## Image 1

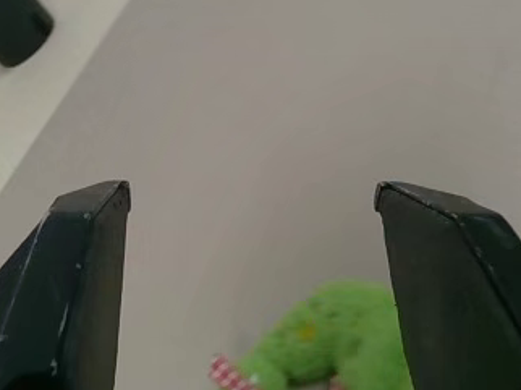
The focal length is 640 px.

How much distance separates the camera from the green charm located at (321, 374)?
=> 0.218m
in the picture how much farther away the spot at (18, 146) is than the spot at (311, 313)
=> 0.230m
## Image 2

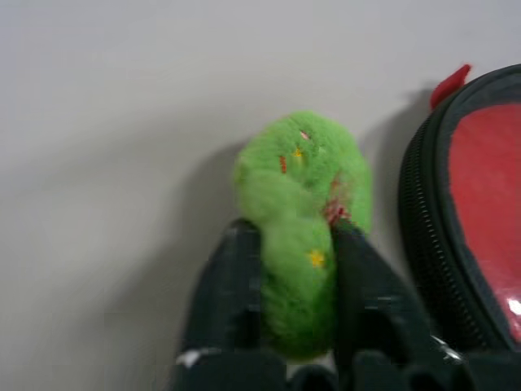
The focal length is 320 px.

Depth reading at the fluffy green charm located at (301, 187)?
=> 0.092m
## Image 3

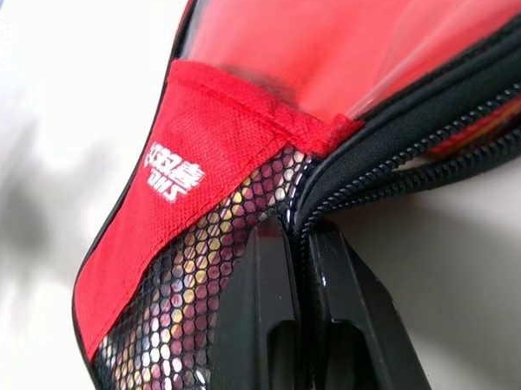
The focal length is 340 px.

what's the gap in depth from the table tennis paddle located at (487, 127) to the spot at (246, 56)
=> 0.058m
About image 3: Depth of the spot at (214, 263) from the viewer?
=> 0.100m
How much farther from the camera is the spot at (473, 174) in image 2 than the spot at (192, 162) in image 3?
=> 0.023m
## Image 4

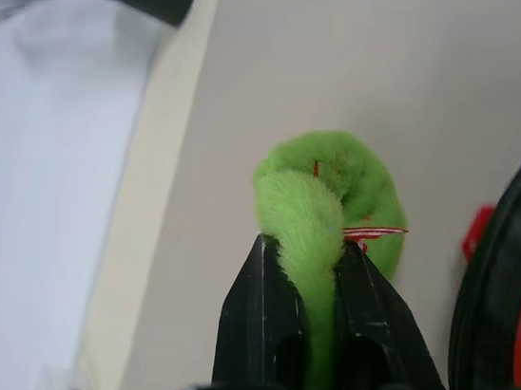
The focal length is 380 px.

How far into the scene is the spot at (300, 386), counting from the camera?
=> 0.060m
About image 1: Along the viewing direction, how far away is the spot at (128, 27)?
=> 0.475m
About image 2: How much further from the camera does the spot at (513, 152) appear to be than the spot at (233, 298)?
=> 0.082m
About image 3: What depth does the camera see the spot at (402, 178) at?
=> 0.075m
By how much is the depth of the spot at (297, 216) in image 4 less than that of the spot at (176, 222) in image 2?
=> 0.041m
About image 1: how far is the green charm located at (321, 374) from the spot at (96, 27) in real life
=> 0.385m
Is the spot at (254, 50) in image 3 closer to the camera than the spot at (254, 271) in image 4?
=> no
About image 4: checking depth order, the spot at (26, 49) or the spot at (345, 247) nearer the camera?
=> the spot at (345, 247)
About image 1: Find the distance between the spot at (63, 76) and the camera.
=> 0.484m
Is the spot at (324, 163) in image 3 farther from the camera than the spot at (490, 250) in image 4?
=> no
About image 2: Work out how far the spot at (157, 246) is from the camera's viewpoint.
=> 0.109m
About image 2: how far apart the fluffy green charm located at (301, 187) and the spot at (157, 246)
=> 0.054m
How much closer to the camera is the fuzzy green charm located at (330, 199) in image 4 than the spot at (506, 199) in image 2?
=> 0.053m
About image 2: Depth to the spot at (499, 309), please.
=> 0.097m
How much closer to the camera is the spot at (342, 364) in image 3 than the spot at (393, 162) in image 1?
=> 0.200m
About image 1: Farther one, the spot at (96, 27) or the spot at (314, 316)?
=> the spot at (96, 27)
